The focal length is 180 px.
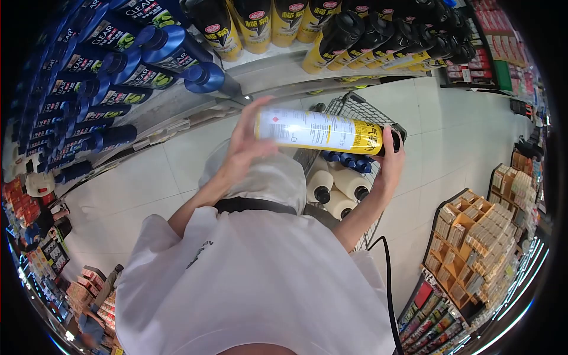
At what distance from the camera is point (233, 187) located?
0.401 meters

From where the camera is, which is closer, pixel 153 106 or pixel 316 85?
pixel 153 106

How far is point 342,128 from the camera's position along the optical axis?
282 millimetres

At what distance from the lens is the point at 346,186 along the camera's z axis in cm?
75.4

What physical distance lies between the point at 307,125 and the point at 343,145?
73mm

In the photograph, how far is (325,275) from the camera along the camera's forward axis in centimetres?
23.2

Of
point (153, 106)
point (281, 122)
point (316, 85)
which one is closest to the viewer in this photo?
point (281, 122)

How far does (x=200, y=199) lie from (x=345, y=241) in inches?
13.28

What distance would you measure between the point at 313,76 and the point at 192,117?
2.121 ft

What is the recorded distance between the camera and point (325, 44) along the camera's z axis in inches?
10.88

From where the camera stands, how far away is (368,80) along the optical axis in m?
0.795

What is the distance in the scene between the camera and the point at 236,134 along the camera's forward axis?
0.948ft

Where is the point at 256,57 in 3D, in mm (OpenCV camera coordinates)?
(-62, -324, 400)

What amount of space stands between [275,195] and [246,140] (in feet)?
0.517

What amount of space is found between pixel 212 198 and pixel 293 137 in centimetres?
19.0

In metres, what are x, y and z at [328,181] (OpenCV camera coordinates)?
(0.198, 0.009, 0.736)

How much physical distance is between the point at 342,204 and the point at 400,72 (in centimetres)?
60.0

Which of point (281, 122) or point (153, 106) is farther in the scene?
point (153, 106)

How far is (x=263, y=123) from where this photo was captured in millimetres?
265

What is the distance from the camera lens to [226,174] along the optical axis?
30.6 cm

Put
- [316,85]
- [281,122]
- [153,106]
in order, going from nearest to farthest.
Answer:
1. [281,122]
2. [153,106]
3. [316,85]

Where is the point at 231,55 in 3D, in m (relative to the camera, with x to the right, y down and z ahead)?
(-0.118, -0.302, 0.357)
